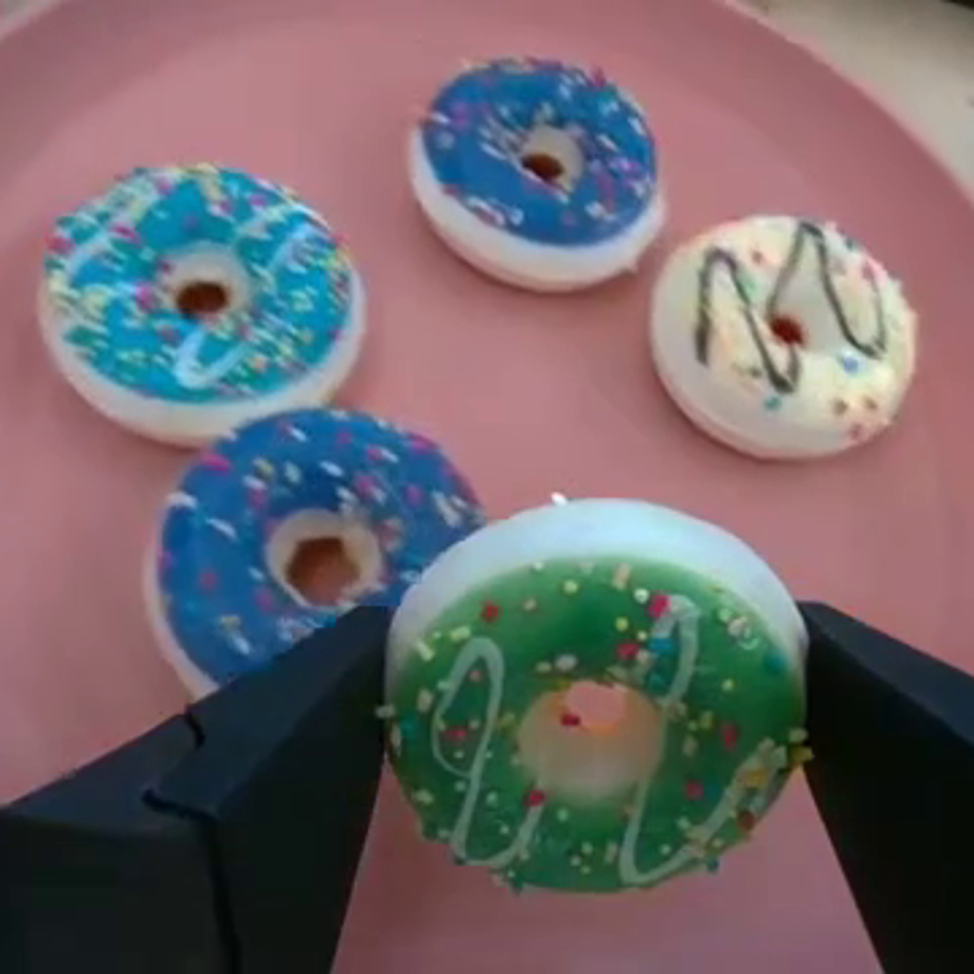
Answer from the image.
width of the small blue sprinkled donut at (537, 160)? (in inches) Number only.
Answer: 1.8
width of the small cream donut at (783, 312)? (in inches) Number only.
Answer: 1.8
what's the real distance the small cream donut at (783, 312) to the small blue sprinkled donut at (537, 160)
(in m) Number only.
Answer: 0.053
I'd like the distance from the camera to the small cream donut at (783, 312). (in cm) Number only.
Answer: 15.2
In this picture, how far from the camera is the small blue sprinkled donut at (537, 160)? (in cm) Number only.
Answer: 16.1
